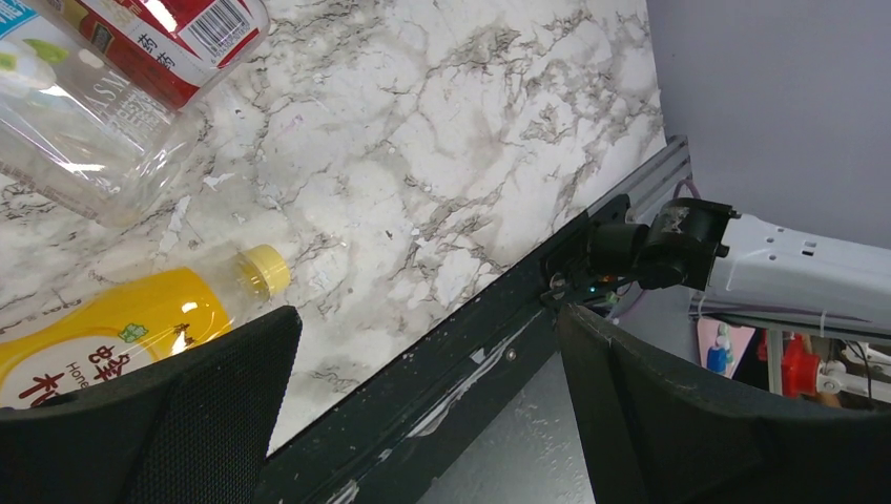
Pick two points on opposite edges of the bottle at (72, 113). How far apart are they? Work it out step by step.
Real span ~ 6.1 cm
Endpoints: (30, 189), (104, 59)
Span in pixels = sqrt((104 - 30)**2 + (189 - 59)**2) = 150 px
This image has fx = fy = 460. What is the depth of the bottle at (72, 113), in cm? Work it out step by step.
Distance from the camera = focal length * real span / span in pixels = 460 * 6.1 / 150 = 18.7 cm
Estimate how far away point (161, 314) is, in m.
0.211
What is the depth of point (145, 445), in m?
0.073
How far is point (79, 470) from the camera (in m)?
0.061
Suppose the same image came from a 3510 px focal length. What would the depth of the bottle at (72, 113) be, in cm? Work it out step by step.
Distance from the camera = focal length * real span / span in pixels = 3510 * 6.1 / 150 = 142.7 cm
